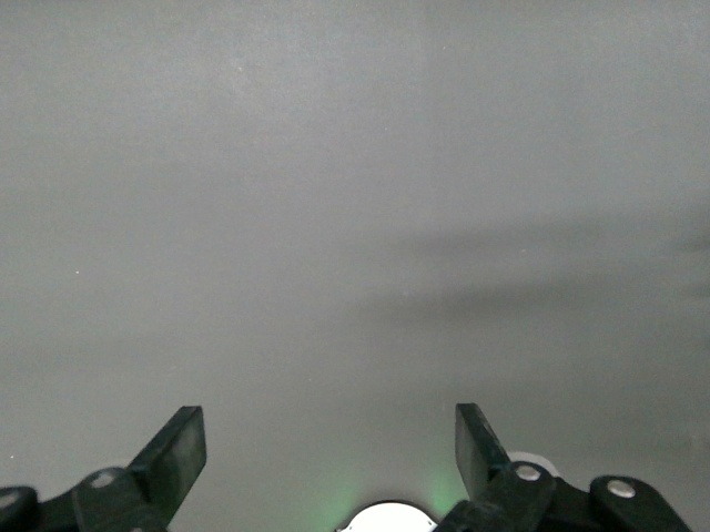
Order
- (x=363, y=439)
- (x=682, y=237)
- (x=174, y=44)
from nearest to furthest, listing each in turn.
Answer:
(x=174, y=44), (x=682, y=237), (x=363, y=439)

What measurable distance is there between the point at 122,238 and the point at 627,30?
0.637 m

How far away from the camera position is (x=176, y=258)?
55.2cm

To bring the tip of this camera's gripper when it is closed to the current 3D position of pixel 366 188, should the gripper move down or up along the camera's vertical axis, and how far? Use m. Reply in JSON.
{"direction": "up", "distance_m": 0.161}

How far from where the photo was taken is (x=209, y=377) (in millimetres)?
605

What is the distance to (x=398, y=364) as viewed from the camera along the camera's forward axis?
59.1cm

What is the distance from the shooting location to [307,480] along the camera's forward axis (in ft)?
2.154

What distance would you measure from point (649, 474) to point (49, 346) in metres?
0.891

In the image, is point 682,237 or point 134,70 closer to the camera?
point 134,70

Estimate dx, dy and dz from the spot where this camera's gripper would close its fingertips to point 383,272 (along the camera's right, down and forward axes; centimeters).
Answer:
(4.2, -6.1, 38.7)

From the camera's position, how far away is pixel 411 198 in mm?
522

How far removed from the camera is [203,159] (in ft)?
1.681

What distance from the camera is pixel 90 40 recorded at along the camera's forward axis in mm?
476

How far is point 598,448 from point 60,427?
799 mm

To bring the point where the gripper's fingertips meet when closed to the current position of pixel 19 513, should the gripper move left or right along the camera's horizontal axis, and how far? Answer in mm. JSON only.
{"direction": "left", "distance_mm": 64}

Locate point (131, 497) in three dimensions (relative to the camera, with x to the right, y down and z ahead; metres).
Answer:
(-0.052, 0.052, 0.097)

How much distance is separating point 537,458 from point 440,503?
6.47 inches

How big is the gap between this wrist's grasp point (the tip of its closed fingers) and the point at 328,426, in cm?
49.0

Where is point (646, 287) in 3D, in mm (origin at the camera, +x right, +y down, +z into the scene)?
(371, 22, 549)

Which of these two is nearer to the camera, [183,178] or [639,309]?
[183,178]

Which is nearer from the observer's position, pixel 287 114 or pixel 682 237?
pixel 287 114

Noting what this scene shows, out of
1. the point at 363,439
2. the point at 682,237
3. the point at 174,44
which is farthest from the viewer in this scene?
the point at 363,439

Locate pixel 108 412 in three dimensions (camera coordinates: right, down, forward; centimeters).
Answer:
(-36.9, 21.0, 62.8)

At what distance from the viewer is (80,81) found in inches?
19.26

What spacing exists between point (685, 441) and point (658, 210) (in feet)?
1.159

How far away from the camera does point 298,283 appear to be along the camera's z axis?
55.8 centimetres

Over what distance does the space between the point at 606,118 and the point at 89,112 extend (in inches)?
23.61
